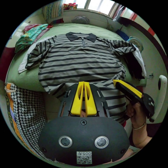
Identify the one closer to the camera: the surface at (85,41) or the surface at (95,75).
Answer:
surface at (95,75)
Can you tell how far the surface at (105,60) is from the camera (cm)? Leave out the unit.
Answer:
29.5
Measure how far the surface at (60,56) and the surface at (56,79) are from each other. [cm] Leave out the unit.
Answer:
14.9
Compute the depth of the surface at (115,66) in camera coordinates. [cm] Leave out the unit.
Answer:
29.2
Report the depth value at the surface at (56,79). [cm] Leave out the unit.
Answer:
24.1
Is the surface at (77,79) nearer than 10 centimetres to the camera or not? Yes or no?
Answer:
No
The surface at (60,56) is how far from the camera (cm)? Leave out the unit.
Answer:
25.9
